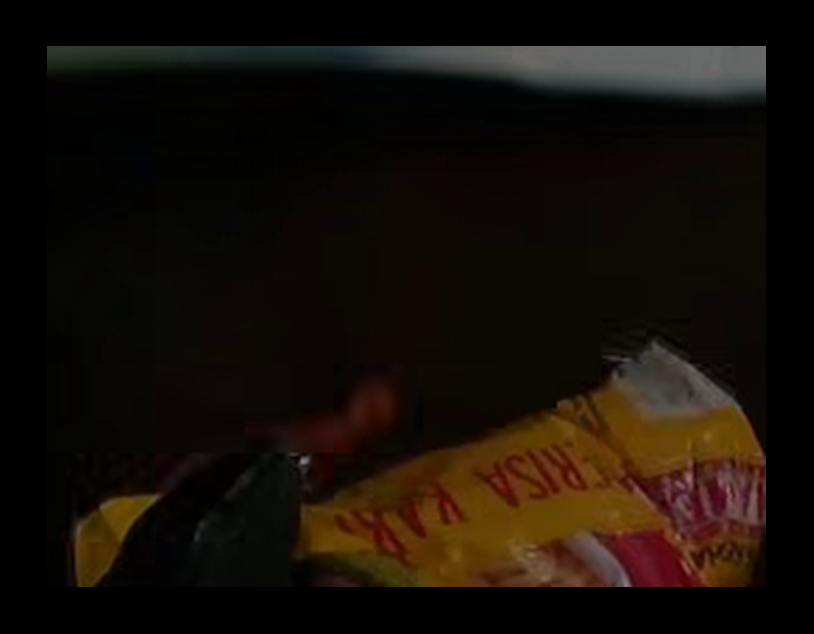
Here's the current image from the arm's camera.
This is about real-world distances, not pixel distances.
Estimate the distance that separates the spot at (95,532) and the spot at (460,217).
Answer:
0.057 m.
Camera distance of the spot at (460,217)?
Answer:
0.144 m.
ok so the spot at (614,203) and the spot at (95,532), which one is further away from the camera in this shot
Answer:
The spot at (614,203).
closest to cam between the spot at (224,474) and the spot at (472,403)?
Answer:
The spot at (224,474).
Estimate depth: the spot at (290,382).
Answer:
0.138 m.
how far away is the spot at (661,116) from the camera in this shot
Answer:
0.149 m.
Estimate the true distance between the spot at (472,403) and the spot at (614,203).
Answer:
0.033 m.
